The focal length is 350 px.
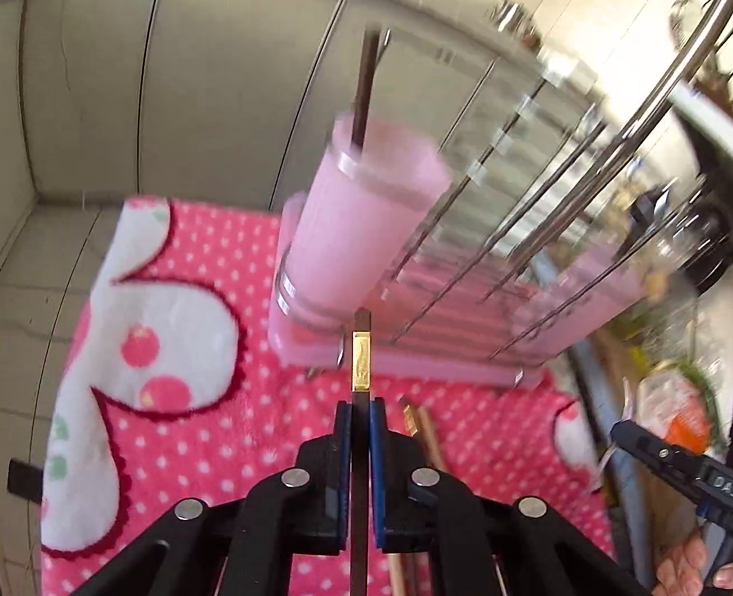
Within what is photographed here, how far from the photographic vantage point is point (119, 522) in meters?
0.131

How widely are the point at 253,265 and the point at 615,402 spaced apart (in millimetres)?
472

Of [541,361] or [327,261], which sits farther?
[541,361]

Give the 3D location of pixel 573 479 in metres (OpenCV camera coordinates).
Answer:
(0.220, 0.186, 0.280)

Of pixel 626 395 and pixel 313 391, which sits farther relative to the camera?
pixel 626 395

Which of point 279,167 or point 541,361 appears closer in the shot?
point 541,361

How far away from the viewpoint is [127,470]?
0.154m

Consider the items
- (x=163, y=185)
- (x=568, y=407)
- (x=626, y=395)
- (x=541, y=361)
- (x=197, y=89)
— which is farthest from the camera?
(x=163, y=185)

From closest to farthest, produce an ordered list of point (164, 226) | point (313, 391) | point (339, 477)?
point (339, 477) < point (313, 391) < point (164, 226)

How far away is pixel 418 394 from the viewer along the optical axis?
27.8 centimetres

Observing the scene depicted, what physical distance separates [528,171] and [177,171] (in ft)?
3.370

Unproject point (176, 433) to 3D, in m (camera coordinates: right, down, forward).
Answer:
(-0.121, 0.084, 0.183)

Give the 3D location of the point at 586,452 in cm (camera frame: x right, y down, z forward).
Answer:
(25.2, 17.0, 30.6)

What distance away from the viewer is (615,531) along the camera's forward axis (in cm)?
28.3

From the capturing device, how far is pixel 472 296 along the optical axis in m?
0.323

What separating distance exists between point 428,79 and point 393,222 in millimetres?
741

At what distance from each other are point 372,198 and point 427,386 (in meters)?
0.189

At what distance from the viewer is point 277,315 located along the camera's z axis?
0.229m

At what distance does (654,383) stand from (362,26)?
0.849m

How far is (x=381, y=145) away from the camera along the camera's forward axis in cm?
15.6

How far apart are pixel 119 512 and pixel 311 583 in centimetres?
12.5

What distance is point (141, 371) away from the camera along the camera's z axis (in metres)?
0.195

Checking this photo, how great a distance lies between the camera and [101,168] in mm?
677
